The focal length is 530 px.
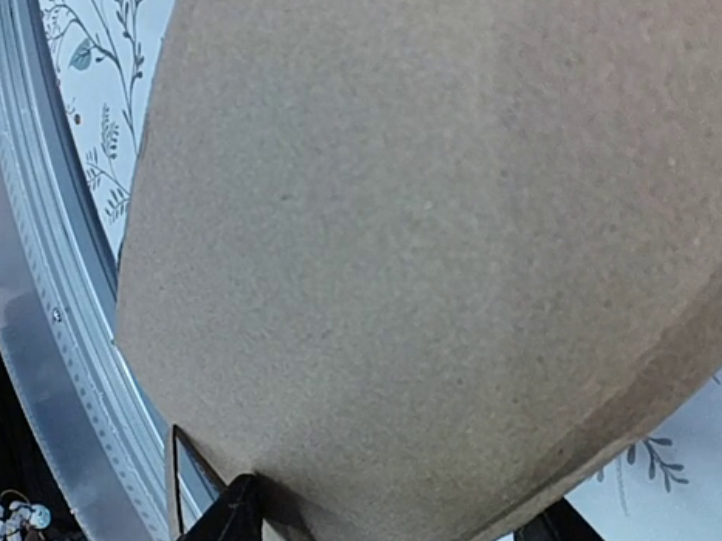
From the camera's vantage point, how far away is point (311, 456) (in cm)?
8.5

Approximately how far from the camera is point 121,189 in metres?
0.21

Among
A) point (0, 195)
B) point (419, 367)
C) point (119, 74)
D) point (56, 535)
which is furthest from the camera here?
point (56, 535)

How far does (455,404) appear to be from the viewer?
0.07 metres

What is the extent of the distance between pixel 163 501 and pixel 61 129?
0.762 ft

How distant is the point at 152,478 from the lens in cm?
29.7

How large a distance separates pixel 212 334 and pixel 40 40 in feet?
0.91

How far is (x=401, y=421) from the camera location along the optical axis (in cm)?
7.3

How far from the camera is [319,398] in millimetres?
80

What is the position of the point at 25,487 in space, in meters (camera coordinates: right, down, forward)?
(-0.633, 0.422, 0.808)

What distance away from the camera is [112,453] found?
33.9cm

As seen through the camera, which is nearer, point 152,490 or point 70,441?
point 152,490

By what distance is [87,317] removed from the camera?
0.950 ft

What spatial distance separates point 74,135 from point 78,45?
0.153 ft

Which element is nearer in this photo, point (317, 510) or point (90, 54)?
point (317, 510)

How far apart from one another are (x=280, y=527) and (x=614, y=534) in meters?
0.08

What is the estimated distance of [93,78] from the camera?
0.690 feet

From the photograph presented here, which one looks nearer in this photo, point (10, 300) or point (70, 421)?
point (70, 421)

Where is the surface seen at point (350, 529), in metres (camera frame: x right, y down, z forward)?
(-0.002, 0.046, 0.086)

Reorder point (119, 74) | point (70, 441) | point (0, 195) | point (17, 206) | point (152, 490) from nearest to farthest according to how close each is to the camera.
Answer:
point (119, 74), point (152, 490), point (17, 206), point (0, 195), point (70, 441)

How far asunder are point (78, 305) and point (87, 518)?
1.398ft

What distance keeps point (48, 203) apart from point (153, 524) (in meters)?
0.23

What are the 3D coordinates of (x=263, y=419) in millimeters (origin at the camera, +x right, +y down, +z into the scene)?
(-17, 26, 90)
